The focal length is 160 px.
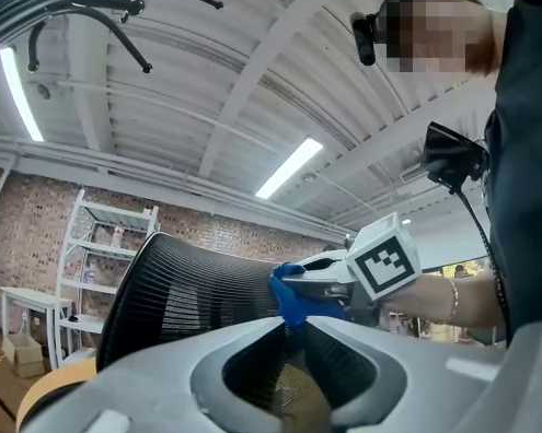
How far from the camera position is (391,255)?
0.14 m

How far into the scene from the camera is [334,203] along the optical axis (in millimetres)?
3438

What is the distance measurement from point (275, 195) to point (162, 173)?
2.02m

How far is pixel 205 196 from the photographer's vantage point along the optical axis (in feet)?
9.42

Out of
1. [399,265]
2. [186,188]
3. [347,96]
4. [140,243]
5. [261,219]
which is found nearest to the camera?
[399,265]

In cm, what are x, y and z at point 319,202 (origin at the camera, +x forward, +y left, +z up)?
(342.5, -101.8, 30.2)

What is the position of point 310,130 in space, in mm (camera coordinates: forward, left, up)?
(2016, -488, 1130)

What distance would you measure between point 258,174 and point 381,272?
2.78 m

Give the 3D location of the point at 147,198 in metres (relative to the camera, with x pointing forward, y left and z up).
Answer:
(2.379, 1.973, 0.324)

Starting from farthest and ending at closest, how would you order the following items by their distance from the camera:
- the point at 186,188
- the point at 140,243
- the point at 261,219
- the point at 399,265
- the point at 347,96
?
the point at 261,219
the point at 186,188
the point at 140,243
the point at 347,96
the point at 399,265

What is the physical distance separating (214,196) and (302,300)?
2748 millimetres

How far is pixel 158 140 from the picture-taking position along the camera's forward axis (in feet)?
7.05

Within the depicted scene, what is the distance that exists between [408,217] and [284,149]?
377.8cm

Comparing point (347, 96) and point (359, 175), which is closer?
point (347, 96)

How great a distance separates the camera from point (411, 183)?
220.9 cm

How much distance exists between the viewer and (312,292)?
0.692 ft

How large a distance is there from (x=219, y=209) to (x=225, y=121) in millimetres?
1589

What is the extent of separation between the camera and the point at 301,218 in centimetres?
343.8

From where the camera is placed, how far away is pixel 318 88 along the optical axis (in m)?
1.51

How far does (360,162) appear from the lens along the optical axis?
211.7 cm

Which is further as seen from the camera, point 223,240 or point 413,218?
point 413,218

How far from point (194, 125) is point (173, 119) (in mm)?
282

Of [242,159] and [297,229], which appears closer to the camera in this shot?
[242,159]
